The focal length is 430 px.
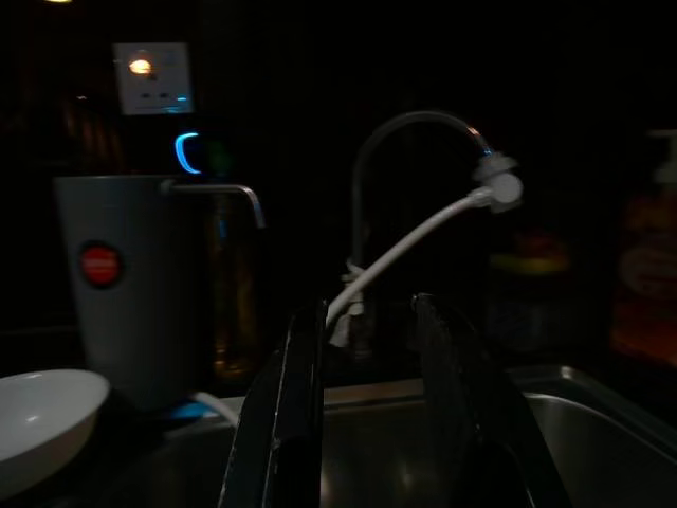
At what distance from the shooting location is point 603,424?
1.538ft

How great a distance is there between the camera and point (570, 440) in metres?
0.467

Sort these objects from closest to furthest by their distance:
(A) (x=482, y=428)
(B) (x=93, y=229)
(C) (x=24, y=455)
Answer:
(A) (x=482, y=428)
(C) (x=24, y=455)
(B) (x=93, y=229)

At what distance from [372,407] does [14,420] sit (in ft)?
1.170

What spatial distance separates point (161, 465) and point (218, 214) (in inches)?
10.63

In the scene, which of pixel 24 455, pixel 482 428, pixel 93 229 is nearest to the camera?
pixel 482 428

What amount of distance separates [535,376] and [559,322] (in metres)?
0.081

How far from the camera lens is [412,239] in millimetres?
444

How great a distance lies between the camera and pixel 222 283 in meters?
0.506

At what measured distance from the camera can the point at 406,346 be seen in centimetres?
58.3

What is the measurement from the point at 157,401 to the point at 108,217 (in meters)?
0.201

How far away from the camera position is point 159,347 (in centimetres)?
44.8

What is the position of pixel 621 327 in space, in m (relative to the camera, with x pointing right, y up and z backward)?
(0.355, -0.101, -0.540)

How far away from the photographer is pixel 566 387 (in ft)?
1.751

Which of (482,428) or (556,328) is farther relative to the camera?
(556,328)

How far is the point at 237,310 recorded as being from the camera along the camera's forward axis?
20.33 inches

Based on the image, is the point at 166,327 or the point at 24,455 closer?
the point at 24,455

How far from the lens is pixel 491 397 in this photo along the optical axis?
2.76 inches

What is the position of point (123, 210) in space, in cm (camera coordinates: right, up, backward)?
(-20.9, 3.6, -40.8)

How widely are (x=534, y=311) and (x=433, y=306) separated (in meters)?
0.538

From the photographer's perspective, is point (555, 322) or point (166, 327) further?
point (555, 322)

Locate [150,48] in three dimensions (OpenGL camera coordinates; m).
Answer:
(-0.233, 0.244, -0.521)

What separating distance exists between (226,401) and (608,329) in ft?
1.637
